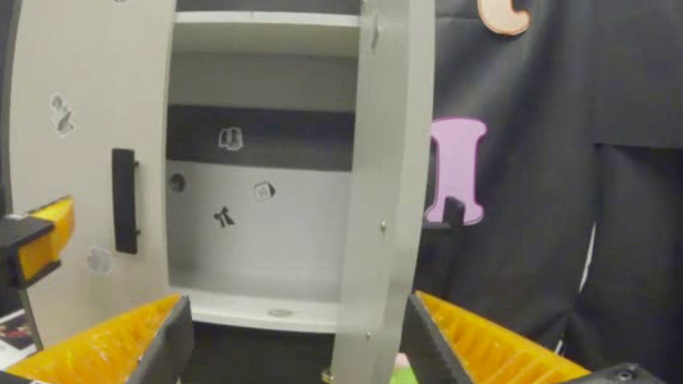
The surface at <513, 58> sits 1.021 m from the camera.
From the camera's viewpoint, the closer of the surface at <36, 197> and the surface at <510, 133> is the surface at <36, 197>.
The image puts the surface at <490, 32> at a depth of 1.018 m.
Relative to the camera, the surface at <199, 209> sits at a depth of 0.806 m.
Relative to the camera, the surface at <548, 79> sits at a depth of 1.035 m.
